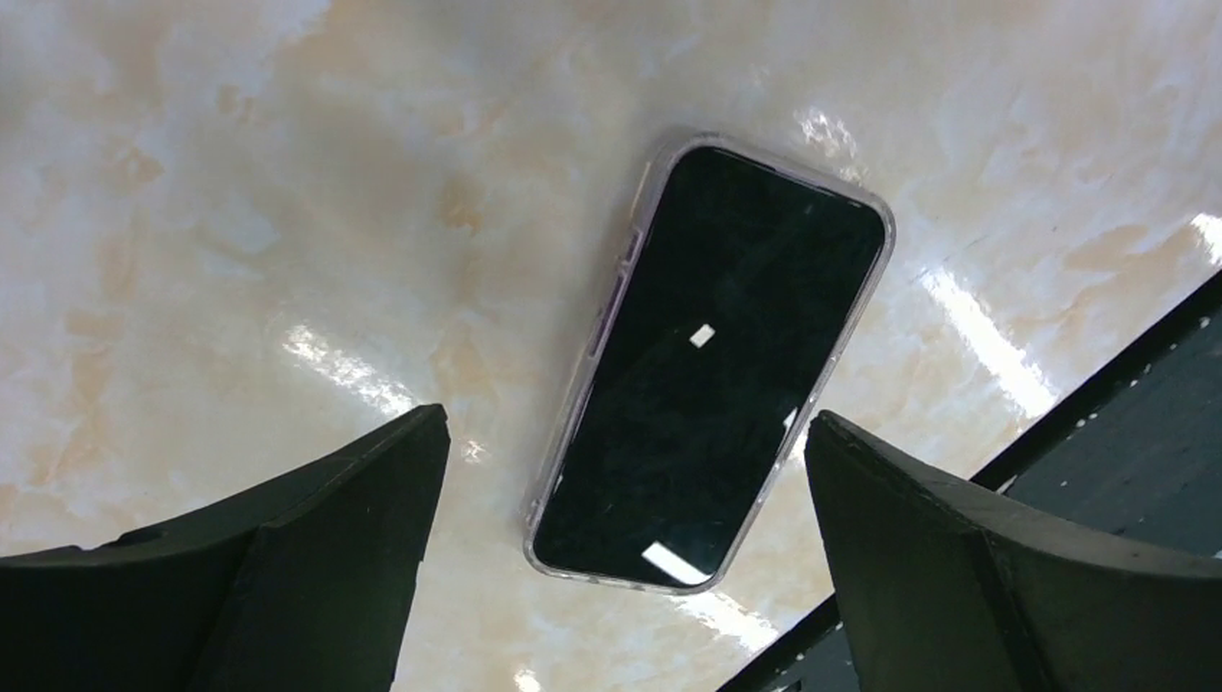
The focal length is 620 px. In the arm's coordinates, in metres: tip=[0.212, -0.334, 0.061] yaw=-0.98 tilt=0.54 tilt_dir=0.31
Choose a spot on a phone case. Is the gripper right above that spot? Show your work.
Phone case: pixel (623, 274)
Spot straight below the gripper: (599, 366)
Gap right in the image ≈ 0.007 m
Gap up in the image ≈ 0.028 m
Image right, in the arm's axes = (cos(yaw), sin(yaw)) = (cos(-0.98), sin(-0.98)) = (0.557, -0.830)
Image up, in the arm's axes = (-sin(yaw), cos(yaw)) = (0.830, 0.557)
Move = gap right × image right + gap up × image up = 0.007 × (0.557, -0.830) + 0.028 × (0.830, 0.557) = (0.027, 0.010) m
New position = tip + move = (0.212, -0.334) + (0.027, 0.010) = (0.239, -0.324) m
Length of the move = √(0.027² + 0.010²) = 0.029 m
Lined up (within 0.02 m)? 0.029 ≥ 0.02, so no
